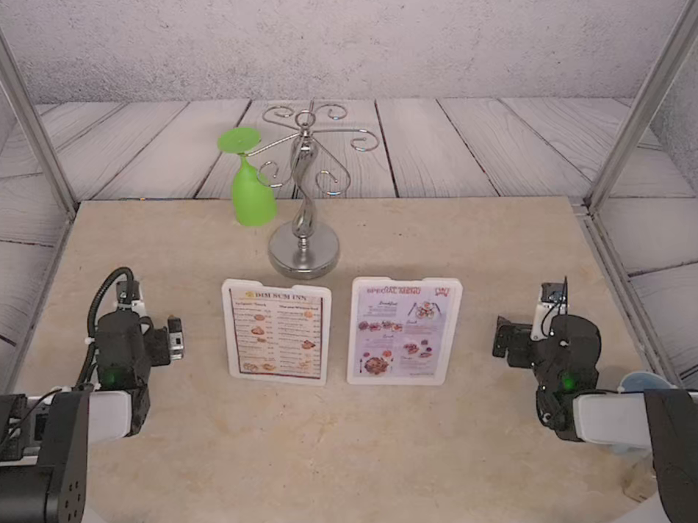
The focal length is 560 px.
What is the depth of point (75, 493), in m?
0.480
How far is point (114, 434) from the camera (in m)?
0.651
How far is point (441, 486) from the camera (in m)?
0.848
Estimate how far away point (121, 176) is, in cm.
122.6
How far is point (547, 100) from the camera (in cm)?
108.9
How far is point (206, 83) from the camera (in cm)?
105.6
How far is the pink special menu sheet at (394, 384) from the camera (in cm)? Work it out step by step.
Edges: (346, 383), (441, 385)
Actual size ≈ 16.2 cm
Apparent size = √((441 - 346)² + (385 - 383)²) = 95 px
Distance from the camera = focal length × actual size / apparent size = 560 × 16.2 / 95 = 95.5 cm
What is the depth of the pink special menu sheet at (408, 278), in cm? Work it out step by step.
Edges: (353, 276), (463, 280)
Actual size ≈ 16.7 cm
Apparent size = √((463 - 353)² + (280 - 276)²) = 110 px
Distance from the camera = focal length × actual size / apparent size = 560 × 16.7 / 110 = 85.0 cm
